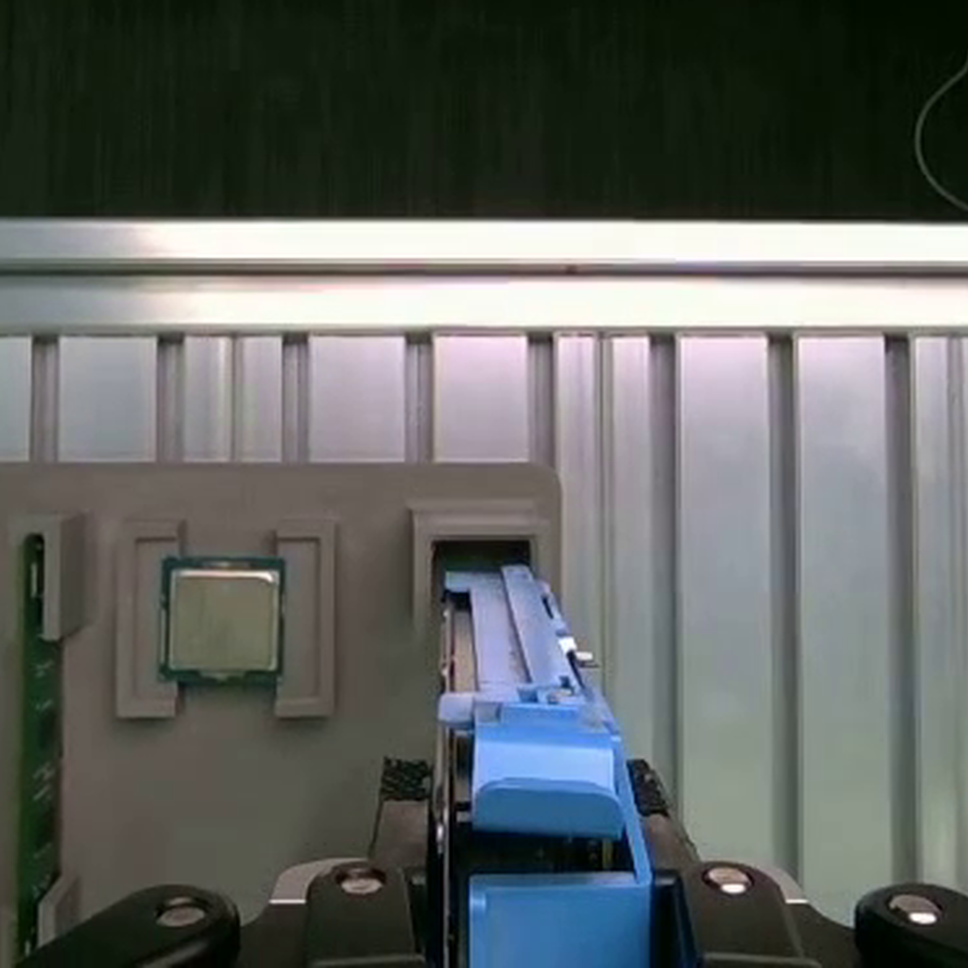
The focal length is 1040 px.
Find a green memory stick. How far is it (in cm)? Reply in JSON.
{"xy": [37, 721], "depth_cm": 29.9}
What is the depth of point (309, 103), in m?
1.152
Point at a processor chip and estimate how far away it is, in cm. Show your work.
Pixel: (225, 619)
Opposite edges: (160, 620), (283, 620)
Apparent size = 283 - 160 = 123 px
True size ≈ 3.6 cm
Distance = focal length × true size / apparent size = 1040 × 3.6 / 123 = 30.4 cm
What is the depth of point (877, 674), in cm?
33.7
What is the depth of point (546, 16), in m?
1.173
